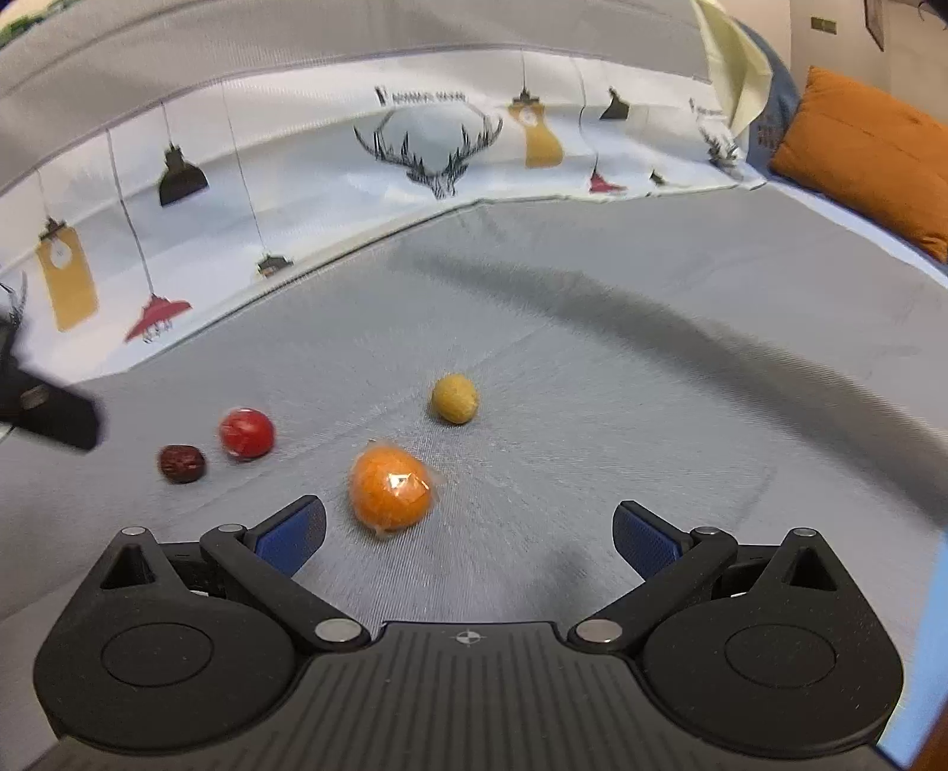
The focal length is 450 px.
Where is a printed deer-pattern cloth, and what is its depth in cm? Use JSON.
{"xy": [235, 185], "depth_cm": 38.2}
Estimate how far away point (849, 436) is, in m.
0.193
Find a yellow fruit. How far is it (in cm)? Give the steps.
Location: (455, 394)
Endpoints: (434, 387), (476, 409)
Span in pixels = sqrt((476 - 434)^2 + (409 - 387)^2) = 47 px
Actual span ≈ 2.6 cm
Depth = focal length * actual span / span in pixels = 450 * 2.6 / 47 = 24.9 cm
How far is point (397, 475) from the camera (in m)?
0.181
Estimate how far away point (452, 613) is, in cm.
15.6
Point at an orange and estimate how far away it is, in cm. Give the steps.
Location: (390, 486)
Endpoints: (351, 499), (428, 473)
Span in pixels = sqrt((428 - 351)^2 + (499 - 473)^2) = 81 px
Actual span ≈ 3.5 cm
Depth = focal length * actual span / span in pixels = 450 * 3.5 / 81 = 19.4 cm
